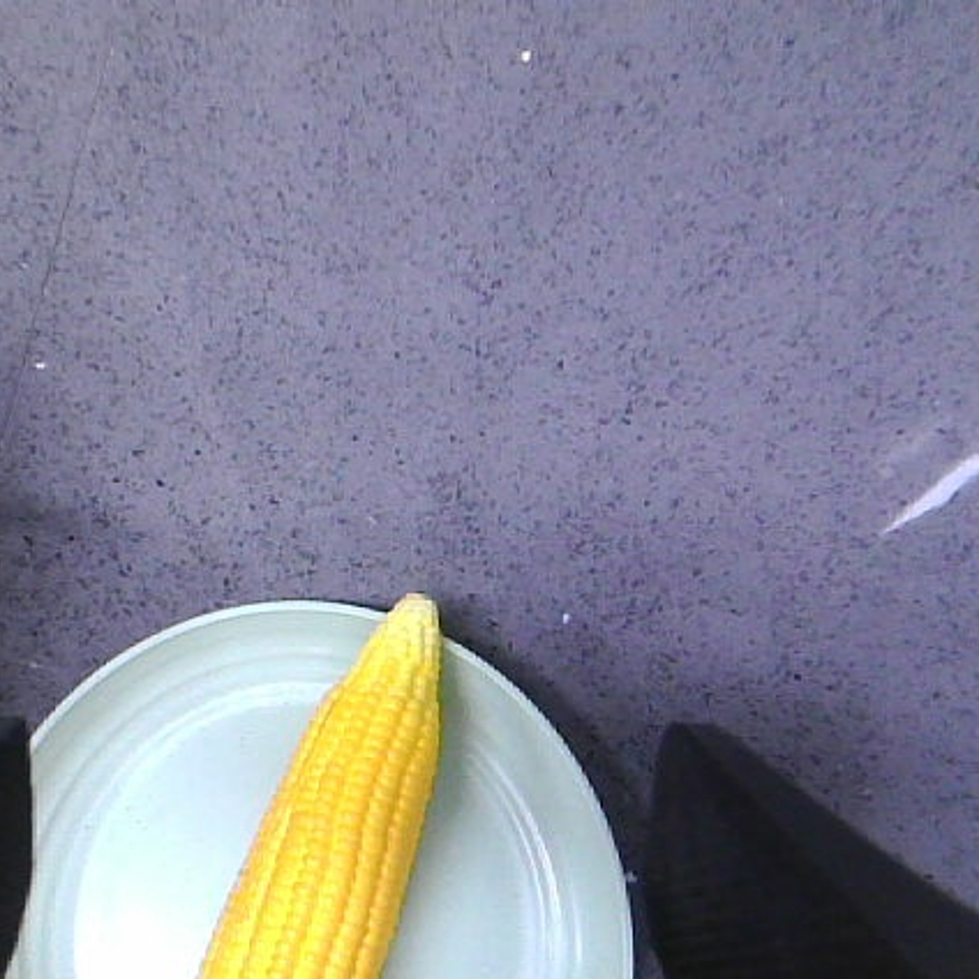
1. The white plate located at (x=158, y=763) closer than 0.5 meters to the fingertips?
yep
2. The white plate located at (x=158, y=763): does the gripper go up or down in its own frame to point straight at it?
down
